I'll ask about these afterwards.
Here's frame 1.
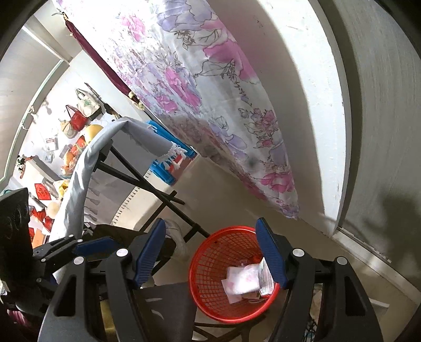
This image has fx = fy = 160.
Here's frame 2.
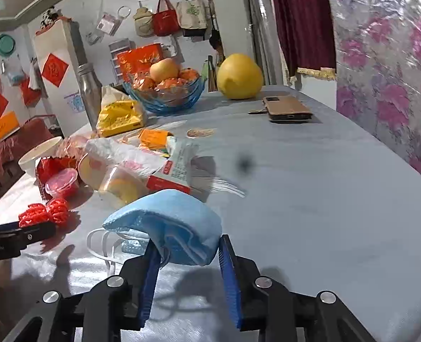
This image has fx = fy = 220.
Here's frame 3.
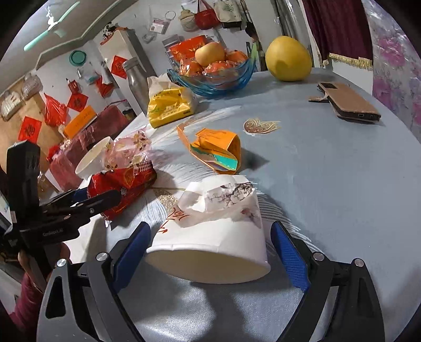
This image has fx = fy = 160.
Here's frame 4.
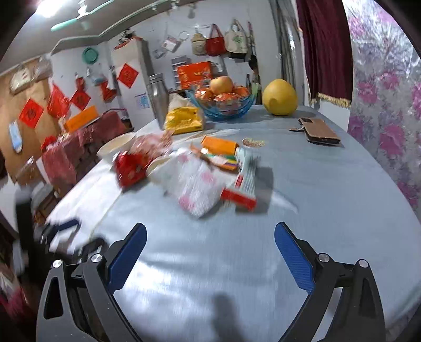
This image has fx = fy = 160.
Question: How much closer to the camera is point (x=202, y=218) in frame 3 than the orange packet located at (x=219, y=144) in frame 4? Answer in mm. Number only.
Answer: 211

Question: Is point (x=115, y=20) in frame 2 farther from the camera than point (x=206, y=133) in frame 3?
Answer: Yep

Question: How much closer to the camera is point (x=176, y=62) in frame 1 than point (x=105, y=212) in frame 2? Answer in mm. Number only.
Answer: 77

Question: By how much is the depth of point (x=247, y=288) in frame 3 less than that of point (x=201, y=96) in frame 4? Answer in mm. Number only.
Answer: 408

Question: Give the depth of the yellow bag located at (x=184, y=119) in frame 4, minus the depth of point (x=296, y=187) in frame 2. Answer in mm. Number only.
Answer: 269

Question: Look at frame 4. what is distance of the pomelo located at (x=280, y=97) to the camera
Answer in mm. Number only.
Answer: 465

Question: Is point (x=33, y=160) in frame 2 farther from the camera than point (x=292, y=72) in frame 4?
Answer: Nope

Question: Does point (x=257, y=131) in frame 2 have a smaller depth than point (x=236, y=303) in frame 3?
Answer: Nope

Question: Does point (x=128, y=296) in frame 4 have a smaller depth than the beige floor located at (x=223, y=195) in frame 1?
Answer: Yep

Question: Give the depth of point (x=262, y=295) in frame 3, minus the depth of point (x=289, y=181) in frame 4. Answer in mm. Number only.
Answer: -148

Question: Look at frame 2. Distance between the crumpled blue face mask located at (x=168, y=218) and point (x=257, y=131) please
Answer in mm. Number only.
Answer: 298

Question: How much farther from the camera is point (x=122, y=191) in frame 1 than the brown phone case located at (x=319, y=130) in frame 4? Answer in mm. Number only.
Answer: 768

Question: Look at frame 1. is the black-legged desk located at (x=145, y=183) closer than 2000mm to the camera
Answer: Yep

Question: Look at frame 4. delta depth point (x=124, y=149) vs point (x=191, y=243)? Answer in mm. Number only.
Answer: 158

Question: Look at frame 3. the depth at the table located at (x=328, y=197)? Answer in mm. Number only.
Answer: 125

